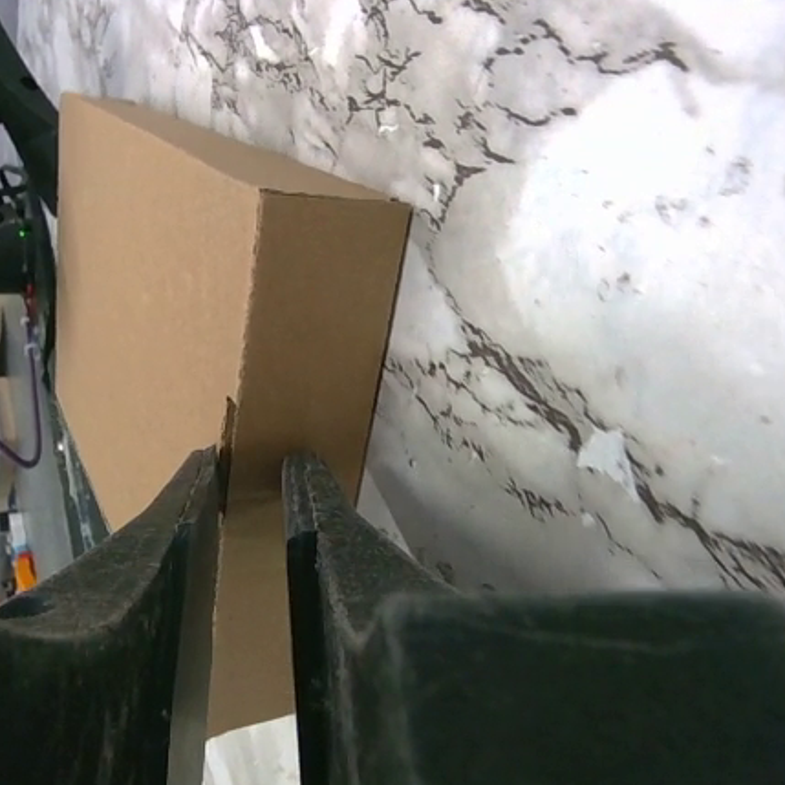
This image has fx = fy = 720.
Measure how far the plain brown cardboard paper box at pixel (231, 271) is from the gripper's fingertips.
0.040 metres
